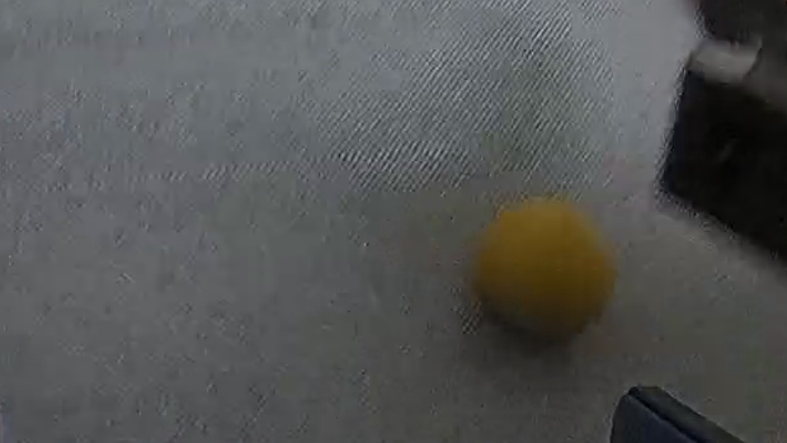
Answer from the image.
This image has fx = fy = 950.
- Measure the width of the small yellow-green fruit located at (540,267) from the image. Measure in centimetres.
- About 2.9 cm.
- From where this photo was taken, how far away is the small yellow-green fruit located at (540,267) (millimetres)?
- The small yellow-green fruit located at (540,267) sits about 181 mm away.
